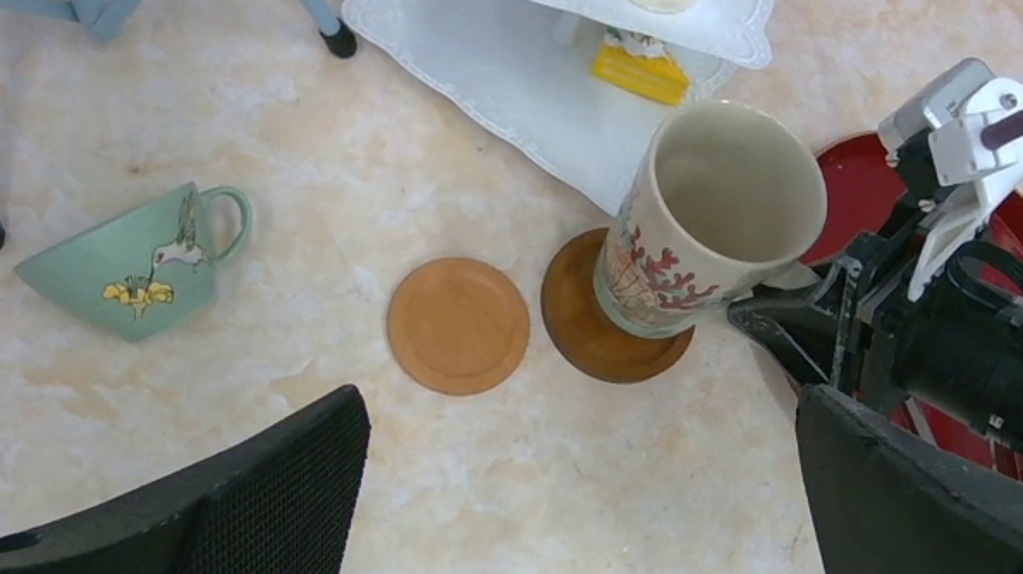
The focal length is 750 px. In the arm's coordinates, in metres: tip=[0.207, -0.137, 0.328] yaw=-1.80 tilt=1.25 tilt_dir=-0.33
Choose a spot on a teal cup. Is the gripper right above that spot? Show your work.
Teal cup: at (126, 274)
Where the gripper would land: (421, 525)
Offset right in the image ≈ -0.164 m
Offset up in the image ≈ 0.113 m
Image right, in the arm's axes = (cos(yaw), sin(yaw)) = (cos(-1.80), sin(-1.80)) = (-0.227, -0.974)
Image up, in the arm's axes = (-sin(yaw), cos(yaw)) = (0.974, -0.227)
Move = offset right · image right + offset up · image up = -0.164 · (-0.227, -0.974) + 0.113 · (0.974, -0.227) = (0.147, 0.134) m
New position = tip + move = (0.207, -0.137) + (0.147, 0.134) = (0.354, -0.003) m
Length of the move = √(0.147² + 0.134²) = 0.199 m
Lined up (within 0.02 m)? 0.199 ≥ 0.02, so no
